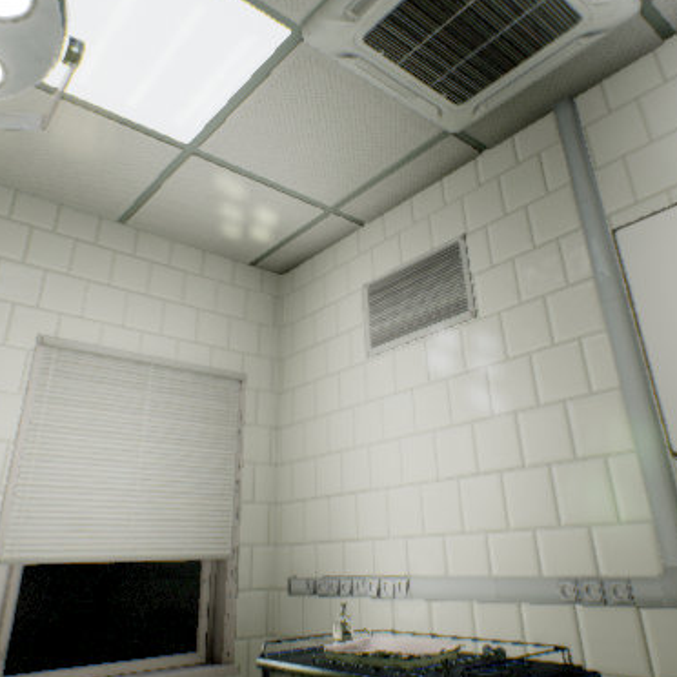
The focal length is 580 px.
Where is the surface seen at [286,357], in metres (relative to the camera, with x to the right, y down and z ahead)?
(-0.38, 0.12, 4.30)

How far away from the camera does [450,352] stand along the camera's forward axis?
311 cm

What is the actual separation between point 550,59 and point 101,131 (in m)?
2.23

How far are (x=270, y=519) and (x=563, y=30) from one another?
10.7 ft

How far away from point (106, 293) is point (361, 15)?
2318 millimetres

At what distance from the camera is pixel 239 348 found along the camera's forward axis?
13.6ft

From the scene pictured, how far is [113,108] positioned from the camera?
2.77 meters

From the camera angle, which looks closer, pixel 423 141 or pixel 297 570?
pixel 423 141

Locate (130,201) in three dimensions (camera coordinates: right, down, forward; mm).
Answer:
(-1292, -864, 3539)

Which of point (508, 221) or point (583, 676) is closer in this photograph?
point (583, 676)

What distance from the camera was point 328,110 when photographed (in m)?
2.82

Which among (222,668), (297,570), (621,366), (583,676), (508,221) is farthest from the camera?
(297,570)

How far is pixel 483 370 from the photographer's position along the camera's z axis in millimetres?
2923

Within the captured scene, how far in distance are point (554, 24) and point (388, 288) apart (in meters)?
1.72

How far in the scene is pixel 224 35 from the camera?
7.78 feet

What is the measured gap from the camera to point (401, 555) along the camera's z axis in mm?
3113

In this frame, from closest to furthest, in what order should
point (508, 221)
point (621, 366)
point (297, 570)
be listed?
point (621, 366), point (508, 221), point (297, 570)

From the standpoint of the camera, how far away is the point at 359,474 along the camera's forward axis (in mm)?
3467

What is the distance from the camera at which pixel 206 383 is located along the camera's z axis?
3.87 m

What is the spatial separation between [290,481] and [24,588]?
5.15 feet

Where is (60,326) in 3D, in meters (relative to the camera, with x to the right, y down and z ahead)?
(-1.61, -0.08, 3.40)

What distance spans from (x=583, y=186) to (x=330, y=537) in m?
2.38

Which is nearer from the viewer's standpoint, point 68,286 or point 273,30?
point 273,30
